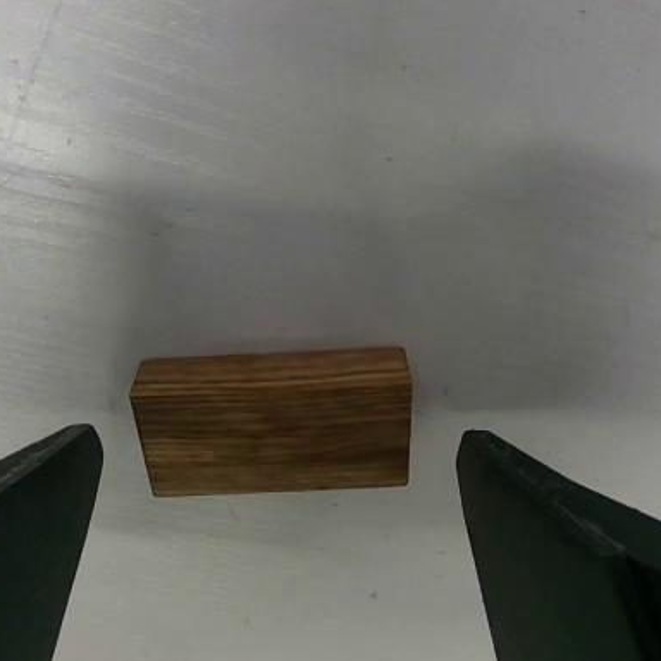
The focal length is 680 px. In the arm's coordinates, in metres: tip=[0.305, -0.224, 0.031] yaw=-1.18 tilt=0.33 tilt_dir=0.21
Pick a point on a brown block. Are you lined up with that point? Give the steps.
Brown block: pixel (296, 419)
Where the gripper would land: (278, 442)
Error right in the picture ≈ 0.004 m
Error up in the picture ≈ 0.007 m
Picture right, in the arm's axes = (cos(yaw), sin(yaw)) = (cos(-1.18), sin(-1.18)) = (0.381, -0.925)
Picture up, in the arm's axes = (-sin(yaw), cos(yaw)) = (0.925, 0.381)
Move = error right × picture right + error up × picture up = 0.004 × (0.381, -0.925) + 0.007 × (0.925, 0.381) = (0.008, -0.001) m
Goal = tip + move = (0.305, -0.224) + (0.008, -0.001) = (0.313, -0.225) m
Length of the move = √(0.008² + (-0.001)²) = 0.008 m
Lined up (within 0.02 m)? 0.008 < 0.02, so yes
